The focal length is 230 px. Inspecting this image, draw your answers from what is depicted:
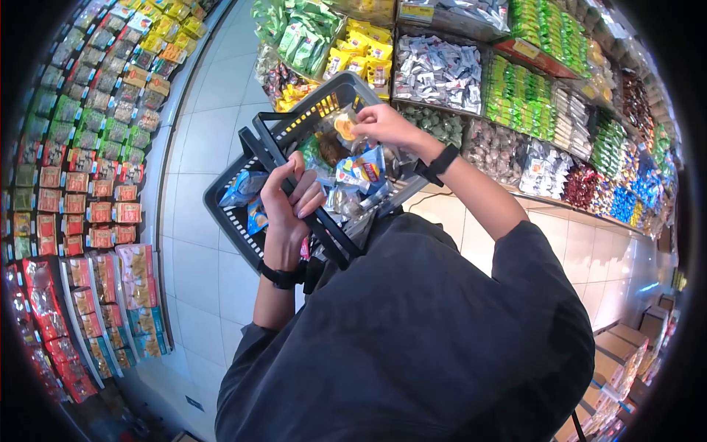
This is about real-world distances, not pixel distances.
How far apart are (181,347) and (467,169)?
8.577ft

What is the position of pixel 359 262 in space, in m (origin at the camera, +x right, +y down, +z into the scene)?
(0.022, 0.068, 0.369)

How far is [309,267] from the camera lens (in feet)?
1.245

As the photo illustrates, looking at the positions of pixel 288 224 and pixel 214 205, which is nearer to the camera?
pixel 288 224

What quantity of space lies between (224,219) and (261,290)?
0.825ft

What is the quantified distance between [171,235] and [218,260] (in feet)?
1.943

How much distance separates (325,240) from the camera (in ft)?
1.195

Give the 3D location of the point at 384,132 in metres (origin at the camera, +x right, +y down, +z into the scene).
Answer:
(0.065, -0.151, 0.362)

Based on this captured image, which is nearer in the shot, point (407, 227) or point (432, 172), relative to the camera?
point (432, 172)

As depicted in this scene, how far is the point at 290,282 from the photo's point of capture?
0.372 metres

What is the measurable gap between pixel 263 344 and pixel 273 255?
14.7cm

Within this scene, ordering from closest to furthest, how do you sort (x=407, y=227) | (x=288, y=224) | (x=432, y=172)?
(x=288, y=224)
(x=432, y=172)
(x=407, y=227)

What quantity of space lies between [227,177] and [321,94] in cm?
30.4

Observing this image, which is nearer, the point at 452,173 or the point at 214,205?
the point at 452,173

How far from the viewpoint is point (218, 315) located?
5.215ft

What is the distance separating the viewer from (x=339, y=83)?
1.495 ft

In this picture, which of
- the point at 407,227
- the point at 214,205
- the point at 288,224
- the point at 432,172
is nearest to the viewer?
the point at 288,224

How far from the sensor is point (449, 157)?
0.334 m

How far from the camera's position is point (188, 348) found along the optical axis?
62.67 inches

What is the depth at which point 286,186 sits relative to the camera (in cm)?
34.1

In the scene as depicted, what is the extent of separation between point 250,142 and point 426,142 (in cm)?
29.2

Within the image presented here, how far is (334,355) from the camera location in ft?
0.687

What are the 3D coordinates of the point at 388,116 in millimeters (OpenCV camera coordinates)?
(74, -188, 368)
